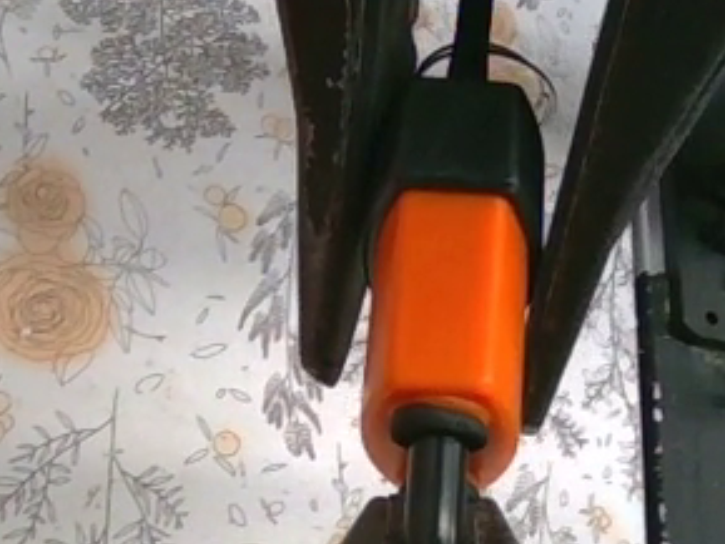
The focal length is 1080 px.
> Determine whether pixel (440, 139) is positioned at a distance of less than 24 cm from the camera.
yes
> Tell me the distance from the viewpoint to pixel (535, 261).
It's about 14.3 cm away.
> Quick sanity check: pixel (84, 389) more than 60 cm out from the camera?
no
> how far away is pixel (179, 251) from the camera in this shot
Depth: 40.3 cm.
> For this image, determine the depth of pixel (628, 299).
Estimated at 45.9 cm.
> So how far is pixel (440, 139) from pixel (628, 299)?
They're about 34.2 cm apart.
